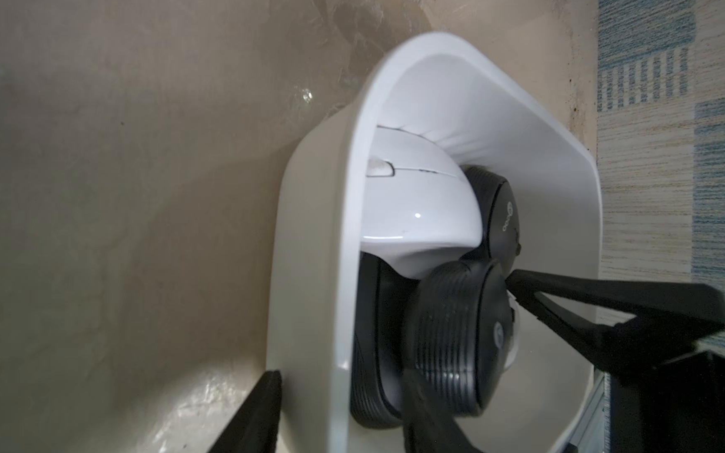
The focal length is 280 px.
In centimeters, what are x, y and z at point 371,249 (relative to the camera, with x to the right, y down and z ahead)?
(0.3, 0.9, 11.7)

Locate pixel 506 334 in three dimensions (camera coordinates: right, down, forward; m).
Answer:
(0.070, 0.050, 0.142)

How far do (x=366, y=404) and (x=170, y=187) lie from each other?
0.115m

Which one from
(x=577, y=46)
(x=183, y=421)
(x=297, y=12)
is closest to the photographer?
(x=183, y=421)

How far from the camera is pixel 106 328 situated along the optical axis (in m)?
0.081

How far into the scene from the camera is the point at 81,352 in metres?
0.078

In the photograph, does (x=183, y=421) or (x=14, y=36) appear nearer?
(x=14, y=36)

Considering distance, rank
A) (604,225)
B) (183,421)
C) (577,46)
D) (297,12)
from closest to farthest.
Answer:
(183,421)
(297,12)
(577,46)
(604,225)

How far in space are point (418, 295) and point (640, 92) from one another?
61.6 cm

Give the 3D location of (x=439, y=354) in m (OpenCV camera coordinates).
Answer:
(0.032, 0.051, 0.121)

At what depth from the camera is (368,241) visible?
111mm

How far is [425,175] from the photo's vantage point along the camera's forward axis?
128 mm

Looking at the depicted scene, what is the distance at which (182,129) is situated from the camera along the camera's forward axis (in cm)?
9.3

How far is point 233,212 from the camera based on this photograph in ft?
0.345

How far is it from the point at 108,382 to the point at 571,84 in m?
0.507

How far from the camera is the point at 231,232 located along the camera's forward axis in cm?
10.5

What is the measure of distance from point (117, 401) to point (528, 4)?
40.2 centimetres

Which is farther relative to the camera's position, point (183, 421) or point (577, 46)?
point (577, 46)

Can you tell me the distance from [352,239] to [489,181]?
0.134m

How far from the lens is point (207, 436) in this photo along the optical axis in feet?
0.331

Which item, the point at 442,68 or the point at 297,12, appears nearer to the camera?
the point at 442,68

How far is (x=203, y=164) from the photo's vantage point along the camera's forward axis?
3.85 inches
